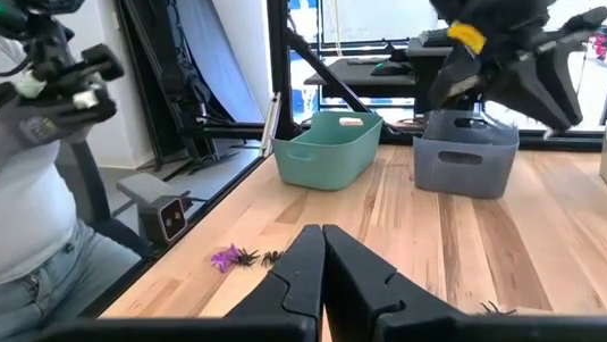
**Question:** If I drew a straight line from the surface at (252,206) to the surface at (412,26), how long would it be (mm)?
**Answer:** It comes to 2823 millimeters.

**Question:** So how far is the surface at (549,66) from the surface at (573,265) (mm)?
**Answer:** Around 204 millimeters.

**Question:** Tell me how far into the scene the surface at (412,26) sits, measured from the camera. (in mm)
**Answer:** 2933 millimeters.

